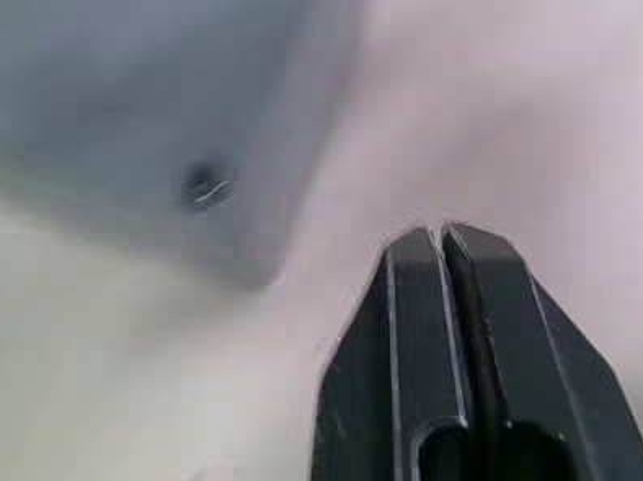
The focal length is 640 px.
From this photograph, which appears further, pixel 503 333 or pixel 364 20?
pixel 364 20

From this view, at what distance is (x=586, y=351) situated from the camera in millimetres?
67

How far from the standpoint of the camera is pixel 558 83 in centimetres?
14.7

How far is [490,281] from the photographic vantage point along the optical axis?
0.074 metres

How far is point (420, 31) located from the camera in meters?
0.153

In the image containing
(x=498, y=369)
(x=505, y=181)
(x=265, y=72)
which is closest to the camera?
(x=498, y=369)

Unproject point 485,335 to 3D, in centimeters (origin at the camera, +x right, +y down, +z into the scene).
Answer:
(1.8, 1.0, 6.8)

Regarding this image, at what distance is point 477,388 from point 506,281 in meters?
0.015

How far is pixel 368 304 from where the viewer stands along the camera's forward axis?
7.6 cm

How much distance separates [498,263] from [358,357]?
0.022 m

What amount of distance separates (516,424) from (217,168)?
0.187ft

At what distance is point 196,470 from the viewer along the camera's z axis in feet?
0.412

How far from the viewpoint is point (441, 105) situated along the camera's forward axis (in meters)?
0.148

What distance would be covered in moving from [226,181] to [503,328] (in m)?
0.047

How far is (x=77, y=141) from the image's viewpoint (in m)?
0.099

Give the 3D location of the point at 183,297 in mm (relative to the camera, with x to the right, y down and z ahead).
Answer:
(-28, 12, 137)

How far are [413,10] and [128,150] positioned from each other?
0.088m

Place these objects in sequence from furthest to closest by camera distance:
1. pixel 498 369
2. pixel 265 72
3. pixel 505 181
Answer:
pixel 505 181
pixel 265 72
pixel 498 369

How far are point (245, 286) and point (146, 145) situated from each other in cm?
4.6

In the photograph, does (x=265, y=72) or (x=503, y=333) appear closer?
(x=503, y=333)

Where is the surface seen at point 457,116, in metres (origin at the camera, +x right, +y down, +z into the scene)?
(0.032, -0.029, 0.147)

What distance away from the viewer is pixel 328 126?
147 millimetres
